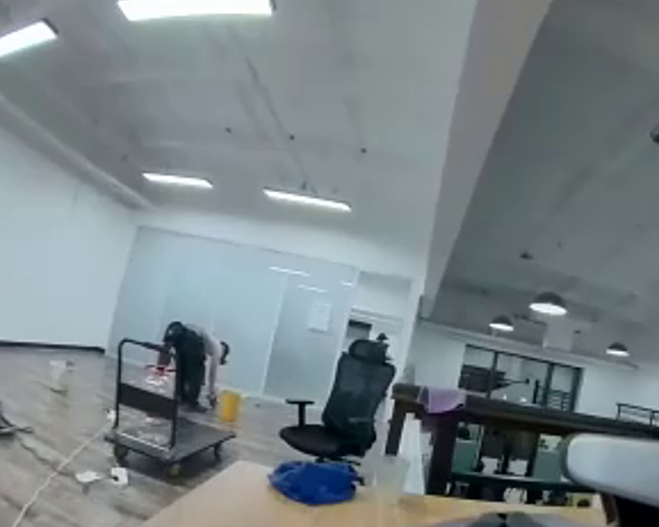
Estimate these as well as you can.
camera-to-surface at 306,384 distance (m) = 5.6
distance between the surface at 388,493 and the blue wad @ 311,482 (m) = 0.2
